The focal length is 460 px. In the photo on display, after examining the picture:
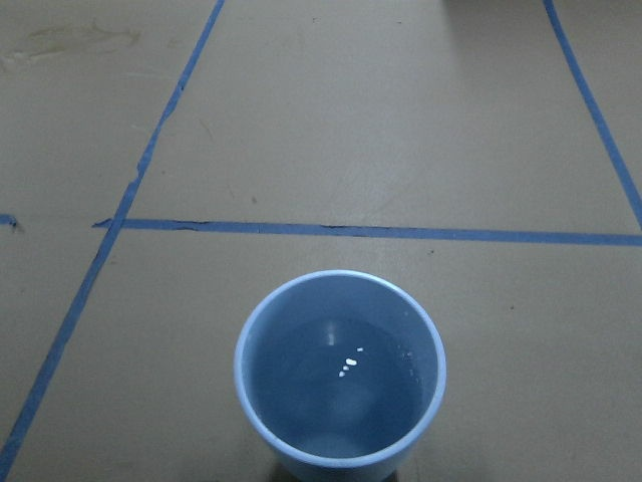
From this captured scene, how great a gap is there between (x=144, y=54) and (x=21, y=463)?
42.5 cm

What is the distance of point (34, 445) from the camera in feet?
0.843

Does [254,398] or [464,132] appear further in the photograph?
[464,132]

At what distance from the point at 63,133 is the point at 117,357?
254mm

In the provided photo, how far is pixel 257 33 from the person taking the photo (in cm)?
53.9

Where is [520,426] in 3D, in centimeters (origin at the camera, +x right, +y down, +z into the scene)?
(10.9, 10.3, 25.5)

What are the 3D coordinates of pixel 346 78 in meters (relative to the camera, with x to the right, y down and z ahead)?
(0.025, -0.164, 0.475)

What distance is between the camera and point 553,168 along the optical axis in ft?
1.252

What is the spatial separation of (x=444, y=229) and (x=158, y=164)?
24.7 cm

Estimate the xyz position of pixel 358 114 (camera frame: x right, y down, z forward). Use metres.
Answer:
(0.034, -0.117, 0.436)

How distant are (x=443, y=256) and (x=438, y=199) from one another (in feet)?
0.183

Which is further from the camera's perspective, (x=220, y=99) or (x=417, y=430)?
(x=220, y=99)

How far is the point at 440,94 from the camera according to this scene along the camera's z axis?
1.481ft

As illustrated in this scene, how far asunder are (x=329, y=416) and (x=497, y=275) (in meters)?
0.152

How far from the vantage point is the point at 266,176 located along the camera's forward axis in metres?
0.388

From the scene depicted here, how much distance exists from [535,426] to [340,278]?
0.151 meters

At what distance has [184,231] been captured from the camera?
1.156 feet

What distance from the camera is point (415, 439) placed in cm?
15.4

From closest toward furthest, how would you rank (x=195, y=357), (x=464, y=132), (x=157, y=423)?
1. (x=157, y=423)
2. (x=195, y=357)
3. (x=464, y=132)

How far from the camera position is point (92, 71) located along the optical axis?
50.0cm

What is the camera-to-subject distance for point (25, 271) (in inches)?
13.15

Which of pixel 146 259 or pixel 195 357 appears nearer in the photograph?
pixel 195 357

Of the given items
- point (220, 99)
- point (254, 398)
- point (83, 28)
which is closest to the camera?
point (254, 398)
